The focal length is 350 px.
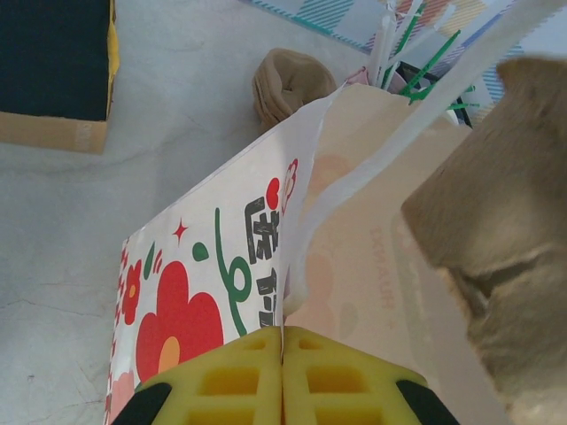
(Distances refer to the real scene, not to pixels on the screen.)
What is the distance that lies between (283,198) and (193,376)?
0.060 m

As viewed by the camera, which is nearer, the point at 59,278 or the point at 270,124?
the point at 59,278

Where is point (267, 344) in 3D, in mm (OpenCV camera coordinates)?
(-3, 30, 79)

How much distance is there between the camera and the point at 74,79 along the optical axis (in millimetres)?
328

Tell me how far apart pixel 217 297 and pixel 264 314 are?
1.31 inches

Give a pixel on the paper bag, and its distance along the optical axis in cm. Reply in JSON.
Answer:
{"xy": [204, 283], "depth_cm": 15.2}

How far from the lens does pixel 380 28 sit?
0.398 metres

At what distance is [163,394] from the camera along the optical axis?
0.060m

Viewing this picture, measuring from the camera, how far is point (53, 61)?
324 millimetres

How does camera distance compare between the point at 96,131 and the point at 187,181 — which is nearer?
the point at 96,131

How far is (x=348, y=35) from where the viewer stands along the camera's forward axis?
705 millimetres

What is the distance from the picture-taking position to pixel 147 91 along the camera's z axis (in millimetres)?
411

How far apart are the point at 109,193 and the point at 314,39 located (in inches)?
18.75

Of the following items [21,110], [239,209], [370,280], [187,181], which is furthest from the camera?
[187,181]

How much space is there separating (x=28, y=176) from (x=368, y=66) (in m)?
0.405

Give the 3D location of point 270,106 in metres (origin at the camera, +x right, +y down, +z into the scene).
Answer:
(-0.009, -0.127, 0.412)

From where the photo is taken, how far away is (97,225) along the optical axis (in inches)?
12.94

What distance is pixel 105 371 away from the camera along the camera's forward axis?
28.9 cm
